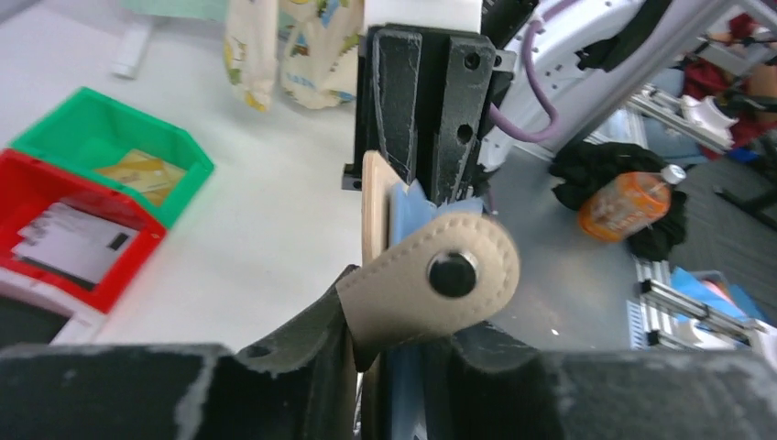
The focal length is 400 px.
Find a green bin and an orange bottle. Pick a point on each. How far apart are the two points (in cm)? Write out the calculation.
Green bin: pixel (82, 137), depth ≈ 53.3 cm
Orange bottle: pixel (629, 203), depth ≈ 74.1 cm
Difference in the image plane ≈ 87.1 cm
Depth difference = 74.1 − 53.3 = 20.8 cm
Total distance = √(difference in the image plane² + depth difference²) = √(87.1² + 20.8²) = 89.5 cm
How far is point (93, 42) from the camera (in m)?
0.646
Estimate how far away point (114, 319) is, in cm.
46.1
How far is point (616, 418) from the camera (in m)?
0.030
